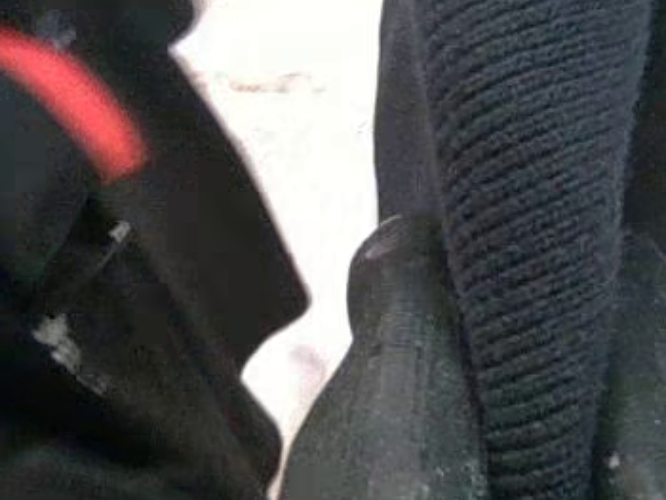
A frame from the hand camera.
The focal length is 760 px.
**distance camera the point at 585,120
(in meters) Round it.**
0.06m

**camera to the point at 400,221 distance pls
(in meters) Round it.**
0.08m

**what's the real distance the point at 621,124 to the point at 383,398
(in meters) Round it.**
0.03m

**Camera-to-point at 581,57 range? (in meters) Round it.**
0.06m

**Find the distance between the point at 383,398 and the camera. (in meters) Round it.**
0.06m

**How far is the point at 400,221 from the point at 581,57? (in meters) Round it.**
0.03m

